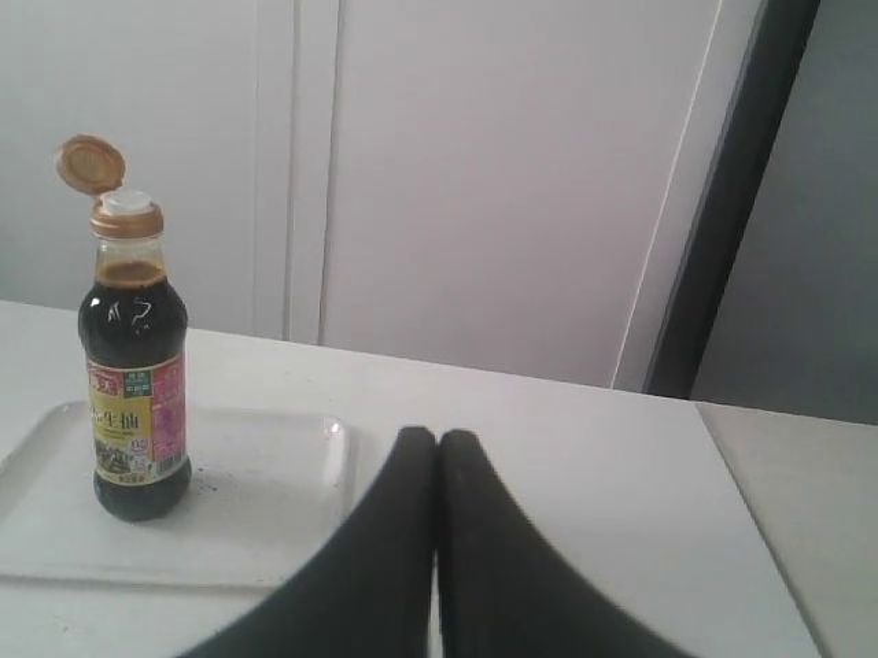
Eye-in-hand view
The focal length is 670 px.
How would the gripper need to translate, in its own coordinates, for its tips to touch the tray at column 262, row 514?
Left by 12.8cm, down by 26.0cm, forward by 32.6cm.
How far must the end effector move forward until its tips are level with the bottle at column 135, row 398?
29.8cm.
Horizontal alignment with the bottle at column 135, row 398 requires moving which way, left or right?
Left.
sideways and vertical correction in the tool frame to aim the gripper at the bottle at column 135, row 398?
Left by 19.5cm, down by 14.5cm.
